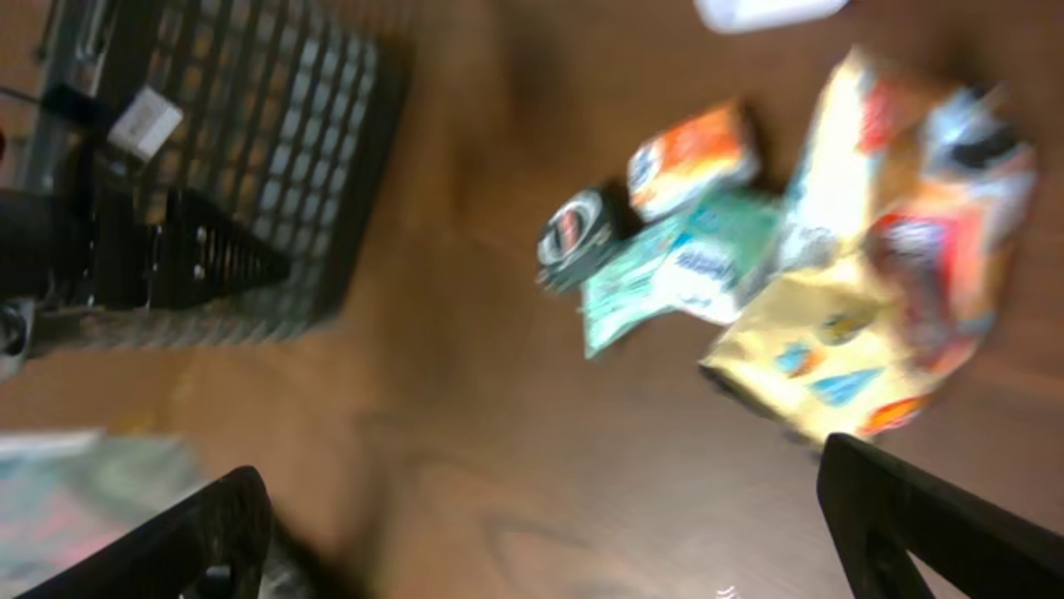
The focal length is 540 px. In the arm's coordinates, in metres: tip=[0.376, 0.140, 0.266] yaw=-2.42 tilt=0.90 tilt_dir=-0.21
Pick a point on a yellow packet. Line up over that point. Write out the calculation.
Yellow packet: pixel (815, 351)
Where the gripper would land: (817, 457)
Gap right in the image: about 0.020 m
Gap up in the image: about 0.046 m
Image right, in the arm's axes = (cos(yaw), sin(yaw)) = (cos(-2.42), sin(-2.42)) = (-0.751, -0.661)
Image up, in the arm's axes = (-sin(yaw), cos(yaw)) = (0.661, -0.751)
Move = gap right * image right + gap up * image up = 0.020 * (-0.751, -0.661) + 0.046 * (0.661, -0.751) = (0.015, -0.048) m
New position = tip + move = (0.376, 0.140) + (0.015, -0.048) = (0.391, 0.092) m
Length of the move = sqrt(0.015^2 + (-0.048)^2) = 0.050 m
Lined up before the move (within 0.02 m)? 0.050 >= 0.02, so no
